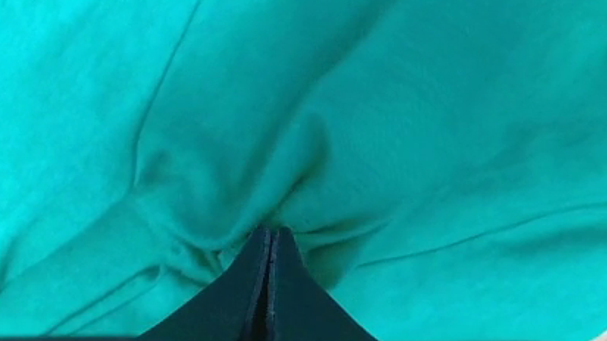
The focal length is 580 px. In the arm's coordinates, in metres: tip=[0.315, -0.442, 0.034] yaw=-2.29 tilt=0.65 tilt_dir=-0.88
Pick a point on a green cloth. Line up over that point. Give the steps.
Green cloth: pixel (450, 41)
Spot straight below the gripper: (269, 229)
Gap right in the picture ≈ 0.047 m
Gap up in the picture ≈ 0.049 m
Picture right, in the arm's axes = (cos(yaw), sin(yaw)) = (cos(-2.29), sin(-2.29)) = (-0.659, -0.752)
Picture up, in the arm's axes = (-sin(yaw), cos(yaw)) = (0.752, -0.659)
Move = gap right × picture right + gap up × picture up = 0.047 × (-0.659, -0.752) + 0.049 × (0.752, -0.659) = (0.006, -0.068) m
Target = tip + move = (0.315, -0.442) + (0.006, -0.068) = (0.321, -0.510) m
Distance to move = √(0.006² + (-0.068)²) = 0.068 m
Already lined up (within 0.02 m)? 0.068 ≥ 0.02, so no
